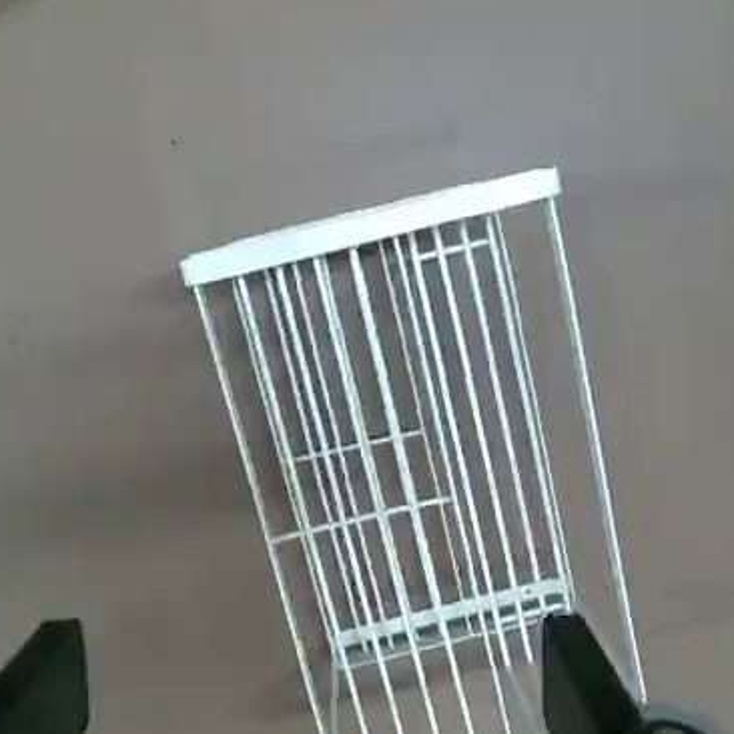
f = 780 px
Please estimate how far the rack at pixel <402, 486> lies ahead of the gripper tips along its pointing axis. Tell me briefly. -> 38.9 cm more.
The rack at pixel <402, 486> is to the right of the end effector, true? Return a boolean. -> true
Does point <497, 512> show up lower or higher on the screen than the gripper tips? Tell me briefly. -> Point <497, 512> is higher in the image.
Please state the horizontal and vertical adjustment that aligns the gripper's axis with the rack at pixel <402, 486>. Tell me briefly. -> You'd move 3.4 cm right and 8.9 cm down.
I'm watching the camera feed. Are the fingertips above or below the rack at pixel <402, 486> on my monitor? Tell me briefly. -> The fingertips appear below the rack at pixel <402, 486> in the picture.
